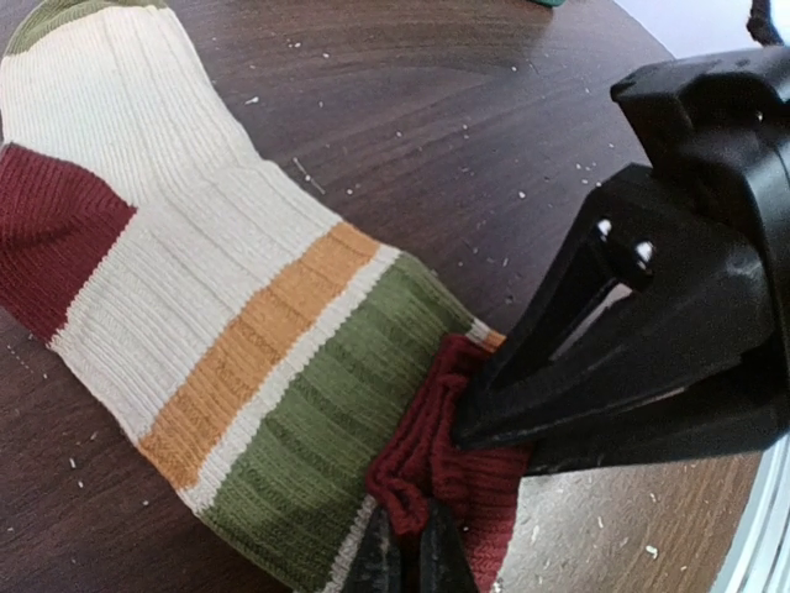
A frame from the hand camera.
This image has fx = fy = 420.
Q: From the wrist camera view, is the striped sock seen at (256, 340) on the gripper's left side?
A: yes
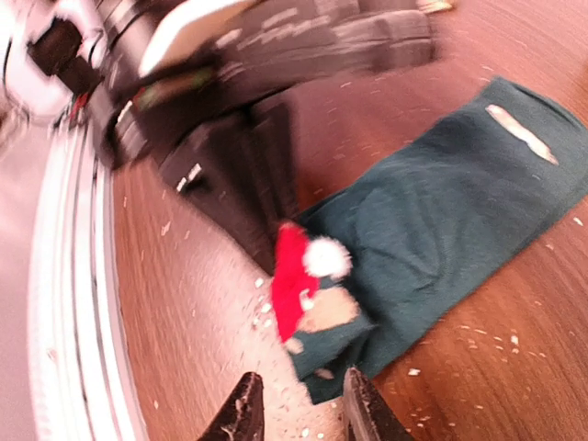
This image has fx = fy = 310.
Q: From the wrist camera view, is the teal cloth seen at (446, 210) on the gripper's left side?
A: no
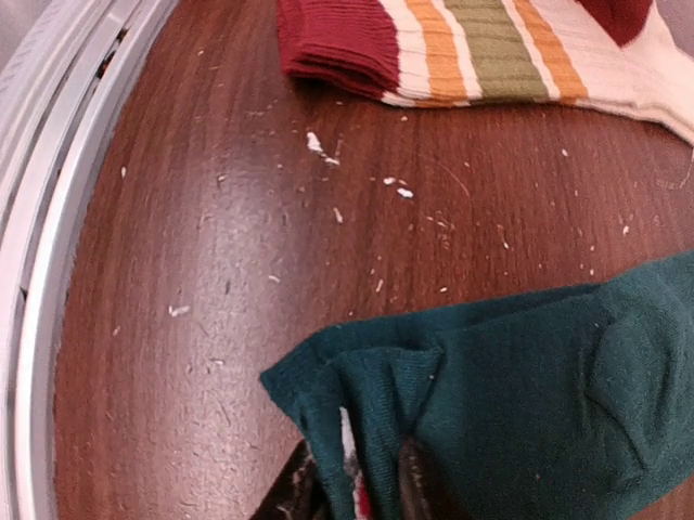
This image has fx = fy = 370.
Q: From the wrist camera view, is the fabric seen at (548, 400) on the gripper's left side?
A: no
